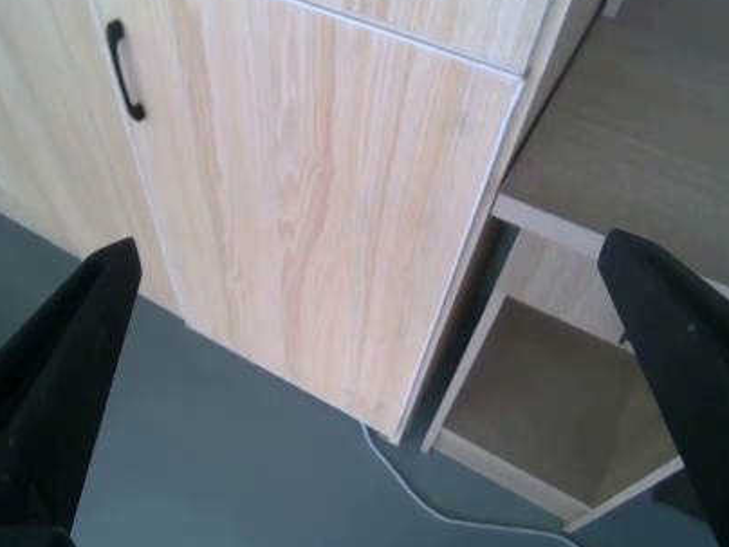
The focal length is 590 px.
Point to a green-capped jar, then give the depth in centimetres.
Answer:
can't see any green-capped jar
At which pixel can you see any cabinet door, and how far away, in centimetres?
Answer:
313,179, 61 cm
